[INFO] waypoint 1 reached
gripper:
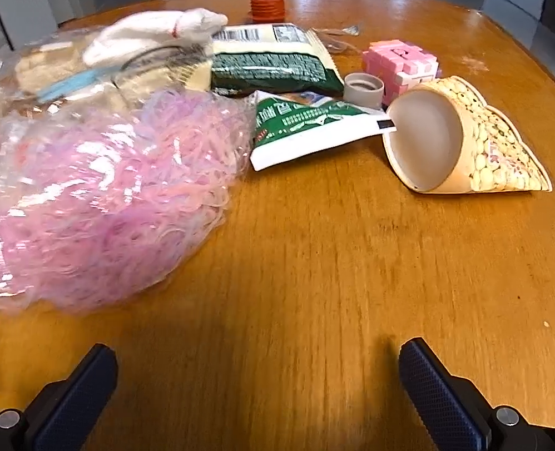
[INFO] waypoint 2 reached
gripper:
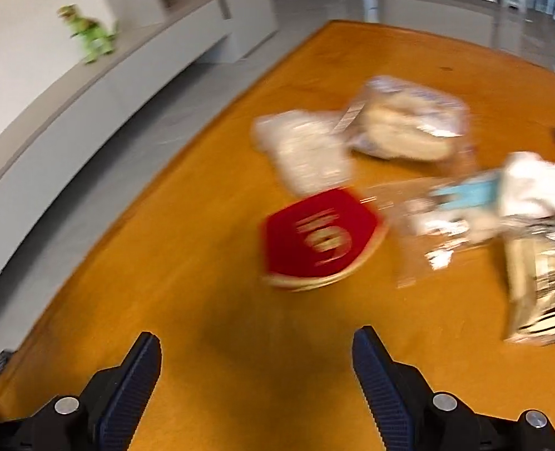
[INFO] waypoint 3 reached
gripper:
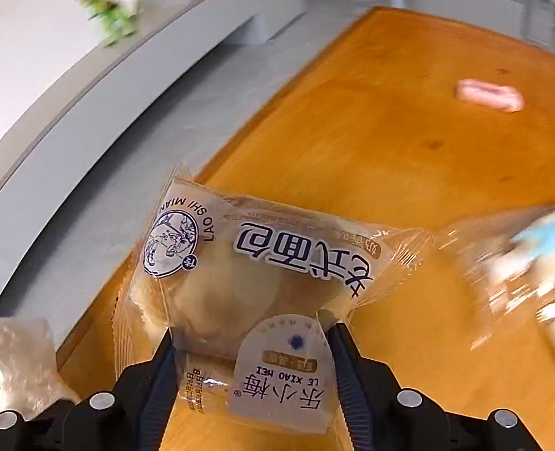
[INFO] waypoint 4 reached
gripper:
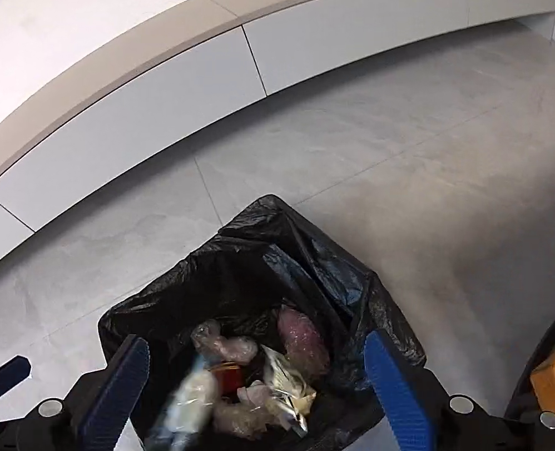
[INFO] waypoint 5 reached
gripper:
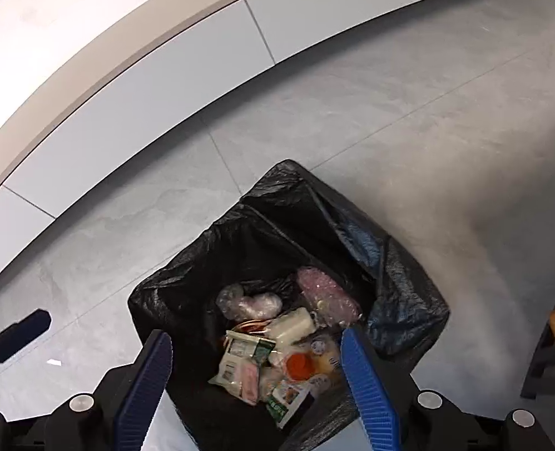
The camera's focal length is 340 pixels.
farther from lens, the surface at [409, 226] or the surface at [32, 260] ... surface at [32, 260]
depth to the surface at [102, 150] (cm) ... 66.7
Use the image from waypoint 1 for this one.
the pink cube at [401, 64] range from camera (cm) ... 18.5
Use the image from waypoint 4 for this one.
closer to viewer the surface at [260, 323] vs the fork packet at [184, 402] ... fork packet at [184, 402]
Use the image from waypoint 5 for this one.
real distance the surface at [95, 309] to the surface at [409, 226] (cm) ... 77.5
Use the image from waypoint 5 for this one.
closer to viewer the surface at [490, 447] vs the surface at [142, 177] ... surface at [490, 447]
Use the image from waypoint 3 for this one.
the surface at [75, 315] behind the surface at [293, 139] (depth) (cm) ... 48.9
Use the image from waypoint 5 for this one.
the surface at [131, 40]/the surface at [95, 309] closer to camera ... surface at [131, 40]
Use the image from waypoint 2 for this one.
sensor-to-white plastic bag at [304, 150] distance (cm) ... 28.6
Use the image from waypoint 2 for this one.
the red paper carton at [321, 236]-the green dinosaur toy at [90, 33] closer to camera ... red paper carton
